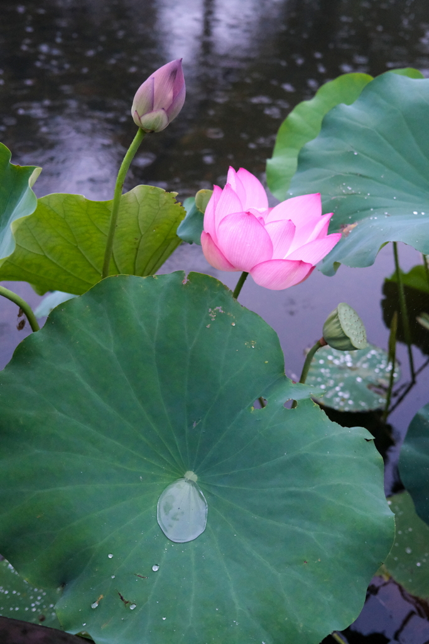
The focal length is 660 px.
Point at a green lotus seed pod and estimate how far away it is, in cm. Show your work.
Pixel: (345, 329)
Opposite edges: (335, 309), (354, 349)
Size in the image = sqrt((354 - 335)^2 + (349 - 309)^2) = 44 px
Actual size ≈ 5.7 cm
Depth = focal length * actual size / size in the image = 660 * 5.7 / 44 = 85.5 cm
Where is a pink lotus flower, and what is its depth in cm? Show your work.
Pixel: (264, 233)
Opposite edges: (205, 214), (327, 252)
Size in the image = sqrt((327 - 205)^2 + (252 - 214)^2) = 128 px
Actual size ≈ 15.7 cm
Depth = focal length * actual size / size in the image = 660 * 15.7 / 128 = 81.0 cm
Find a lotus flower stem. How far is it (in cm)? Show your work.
Pixel: (118, 198)
Opposite edges: (102, 277), (139, 127)
Size in the image = sqrt((139 - 102)^2 + (277 - 127)^2) = 154 px
Actual size ≈ 18.8 cm
Depth = focal length * actual size / size in the image = 660 * 18.8 / 154 = 80.6 cm
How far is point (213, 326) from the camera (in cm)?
79.5
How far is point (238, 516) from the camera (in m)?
0.733
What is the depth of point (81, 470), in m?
0.725
